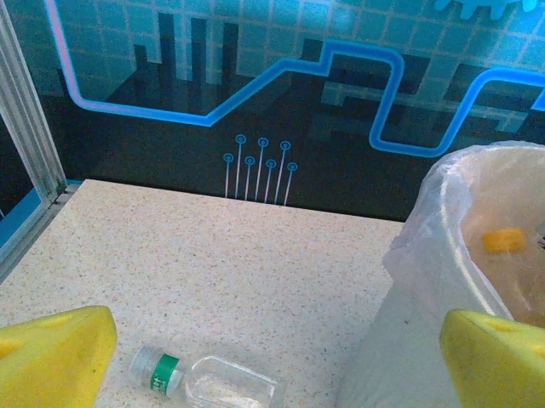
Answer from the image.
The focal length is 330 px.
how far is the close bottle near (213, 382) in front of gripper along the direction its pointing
approximately 0.171 m
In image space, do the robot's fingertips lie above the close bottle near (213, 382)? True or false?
true
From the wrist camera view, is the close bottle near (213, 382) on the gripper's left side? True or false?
true
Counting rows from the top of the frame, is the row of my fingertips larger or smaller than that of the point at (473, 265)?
larger
